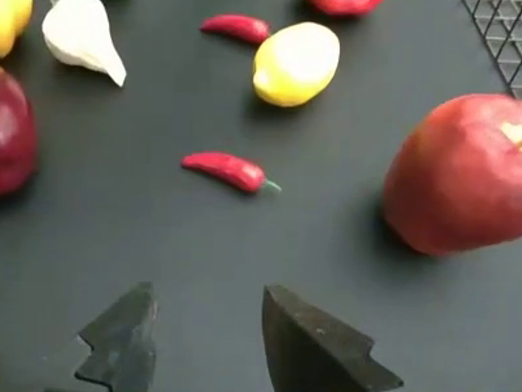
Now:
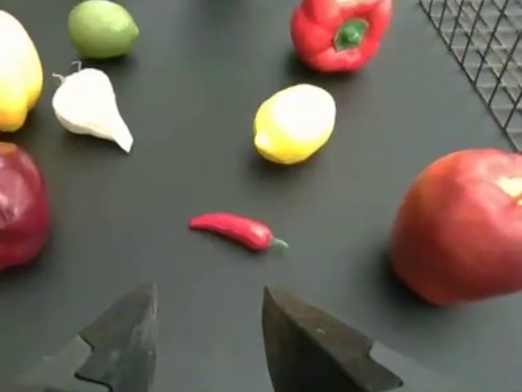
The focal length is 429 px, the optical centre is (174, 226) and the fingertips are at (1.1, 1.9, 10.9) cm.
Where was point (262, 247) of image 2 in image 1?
[255, 189]
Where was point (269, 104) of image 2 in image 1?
[271, 41]
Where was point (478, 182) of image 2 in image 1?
[480, 127]
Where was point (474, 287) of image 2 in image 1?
[467, 236]
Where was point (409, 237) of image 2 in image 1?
[404, 185]
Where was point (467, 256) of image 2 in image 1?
[462, 203]
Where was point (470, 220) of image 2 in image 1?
[468, 166]
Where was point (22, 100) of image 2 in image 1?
[9, 20]
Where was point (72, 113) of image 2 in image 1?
[63, 40]
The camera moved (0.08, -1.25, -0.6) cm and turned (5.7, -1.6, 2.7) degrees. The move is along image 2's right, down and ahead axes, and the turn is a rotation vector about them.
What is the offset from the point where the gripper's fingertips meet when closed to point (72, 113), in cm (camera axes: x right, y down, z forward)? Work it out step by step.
In image 1: (63, 40)
Lens distortion: small, but the point shifts too little to triangulate reliably
Depth ≈ 31.5 cm
Right of the camera = (x - centre x) * depth / focal length = (72 - 174) * 31.5 / 429 = -7.5 cm
Down from the camera = (y - centre y) * depth / focal length = (113 - 226) * 31.5 / 429 = -8.3 cm
From the fingertips = (right, down, depth) - fingertips = (-7.5, -8.3, 31.5) - (1.1, 1.9, 10.9) = (-8.6, -10.2, 20.6) cm
Would closing now pinch that exact spot? no
